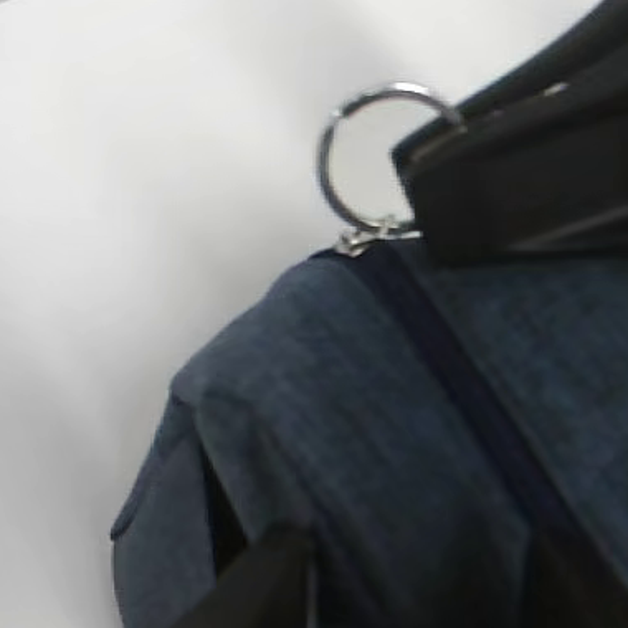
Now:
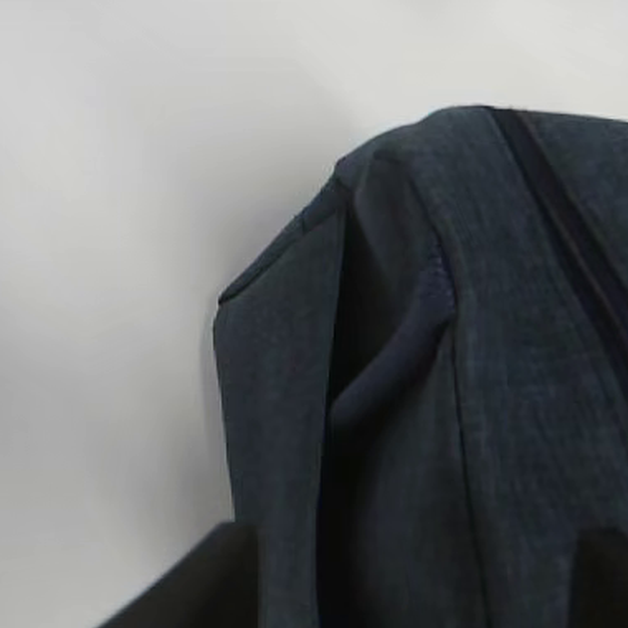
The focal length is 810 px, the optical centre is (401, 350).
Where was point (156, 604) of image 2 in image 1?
on the gripper
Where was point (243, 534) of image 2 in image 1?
on the gripper
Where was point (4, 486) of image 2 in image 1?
out of view
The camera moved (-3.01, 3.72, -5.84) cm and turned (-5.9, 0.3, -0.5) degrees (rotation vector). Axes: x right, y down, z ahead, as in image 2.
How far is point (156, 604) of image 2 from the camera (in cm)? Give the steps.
In image 1: it moves with the camera, so can't triangulate
Depth by eye ≈ 9.1 cm
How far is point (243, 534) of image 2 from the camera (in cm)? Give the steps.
In image 1: it moves with the camera, so can't triangulate
Depth by eye ≈ 11.3 cm
